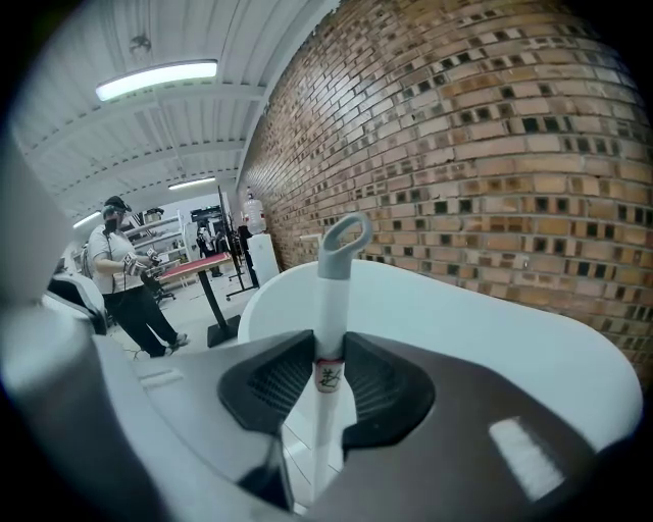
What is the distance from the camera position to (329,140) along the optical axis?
79.2cm

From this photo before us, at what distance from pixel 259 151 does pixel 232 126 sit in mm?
1149

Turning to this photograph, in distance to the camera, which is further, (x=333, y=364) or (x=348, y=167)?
(x=348, y=167)

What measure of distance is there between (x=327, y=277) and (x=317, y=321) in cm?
3.1

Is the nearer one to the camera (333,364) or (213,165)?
(333,364)

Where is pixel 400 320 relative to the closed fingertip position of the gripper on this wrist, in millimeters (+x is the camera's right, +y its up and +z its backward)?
(292, -203, -462)

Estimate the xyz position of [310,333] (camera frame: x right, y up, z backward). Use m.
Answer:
(-0.013, -0.053, -0.099)

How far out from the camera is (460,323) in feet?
1.341

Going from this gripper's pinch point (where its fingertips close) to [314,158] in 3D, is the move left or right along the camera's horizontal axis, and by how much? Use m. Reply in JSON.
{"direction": "left", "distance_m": 0.097}

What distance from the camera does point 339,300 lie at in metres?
0.098

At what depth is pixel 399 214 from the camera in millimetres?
623

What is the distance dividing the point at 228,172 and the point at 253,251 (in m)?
3.523

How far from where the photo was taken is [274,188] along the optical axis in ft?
5.341

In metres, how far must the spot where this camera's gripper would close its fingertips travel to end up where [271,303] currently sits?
0.483

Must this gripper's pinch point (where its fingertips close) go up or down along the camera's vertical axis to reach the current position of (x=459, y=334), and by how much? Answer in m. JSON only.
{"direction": "down", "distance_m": 0.204}

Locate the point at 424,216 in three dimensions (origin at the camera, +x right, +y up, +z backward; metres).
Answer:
(0.371, 0.160, -0.538)

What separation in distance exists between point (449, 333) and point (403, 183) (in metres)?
0.596

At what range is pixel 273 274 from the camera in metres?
1.944

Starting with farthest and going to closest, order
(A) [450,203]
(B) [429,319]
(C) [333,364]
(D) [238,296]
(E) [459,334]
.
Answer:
1. (D) [238,296]
2. (B) [429,319]
3. (A) [450,203]
4. (E) [459,334]
5. (C) [333,364]

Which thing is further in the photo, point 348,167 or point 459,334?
point 348,167

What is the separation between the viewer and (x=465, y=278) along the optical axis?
46.5 centimetres

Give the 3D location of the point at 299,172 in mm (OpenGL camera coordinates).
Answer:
(-246, 683, -1138)

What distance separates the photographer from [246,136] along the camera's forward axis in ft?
7.727

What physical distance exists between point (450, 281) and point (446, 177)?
0.393m

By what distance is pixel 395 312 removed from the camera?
594 mm

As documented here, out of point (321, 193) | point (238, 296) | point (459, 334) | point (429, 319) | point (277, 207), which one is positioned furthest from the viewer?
point (238, 296)

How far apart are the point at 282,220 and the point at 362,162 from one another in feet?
4.064
